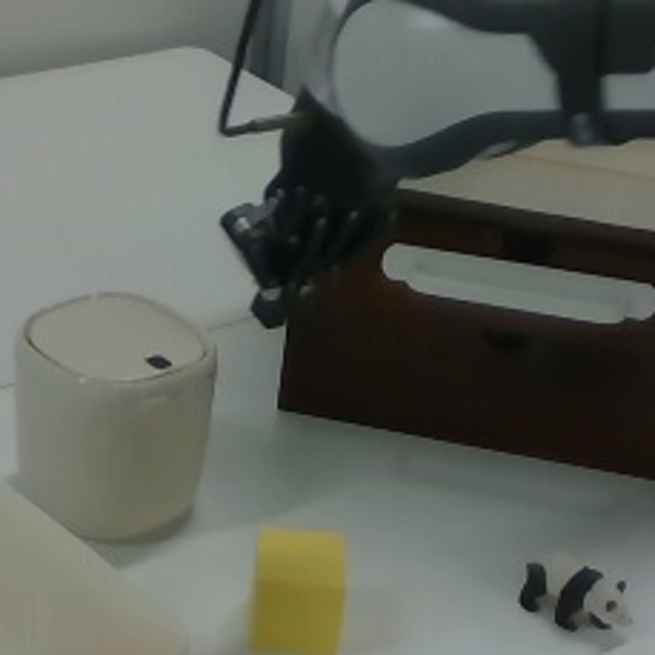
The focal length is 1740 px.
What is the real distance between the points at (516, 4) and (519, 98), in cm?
4.0
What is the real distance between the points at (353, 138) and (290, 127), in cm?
4.9
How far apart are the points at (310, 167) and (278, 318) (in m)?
0.136
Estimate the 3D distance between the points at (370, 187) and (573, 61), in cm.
26.0
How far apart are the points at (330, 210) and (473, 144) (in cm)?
24.6
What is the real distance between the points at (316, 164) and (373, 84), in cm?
18.5
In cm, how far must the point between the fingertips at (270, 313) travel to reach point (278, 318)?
1.3
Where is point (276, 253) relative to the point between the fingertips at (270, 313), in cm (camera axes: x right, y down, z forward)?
0.3, -3.3, -3.8
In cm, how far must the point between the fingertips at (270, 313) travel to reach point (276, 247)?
5.5
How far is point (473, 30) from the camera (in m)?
0.764
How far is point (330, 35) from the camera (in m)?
0.933
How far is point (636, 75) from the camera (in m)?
0.720
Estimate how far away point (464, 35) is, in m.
0.766
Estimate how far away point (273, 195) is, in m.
1.012
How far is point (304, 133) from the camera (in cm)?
98.0
